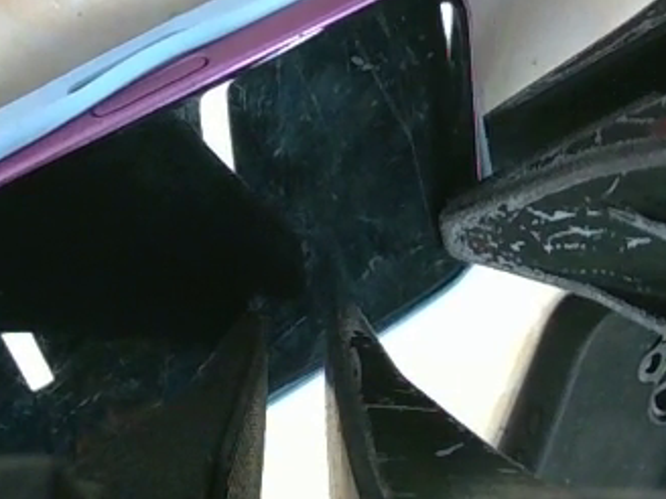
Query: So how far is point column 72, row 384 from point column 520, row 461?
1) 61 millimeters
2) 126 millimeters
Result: 2
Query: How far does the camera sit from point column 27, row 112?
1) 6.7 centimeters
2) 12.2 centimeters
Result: 2
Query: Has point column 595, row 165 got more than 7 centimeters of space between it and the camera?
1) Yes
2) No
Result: 1
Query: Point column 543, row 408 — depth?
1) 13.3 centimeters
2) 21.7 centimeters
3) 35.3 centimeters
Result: 2
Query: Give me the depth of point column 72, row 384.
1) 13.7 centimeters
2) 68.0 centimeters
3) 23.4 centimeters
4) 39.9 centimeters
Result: 1
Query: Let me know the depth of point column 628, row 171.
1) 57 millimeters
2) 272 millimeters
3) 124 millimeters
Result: 3
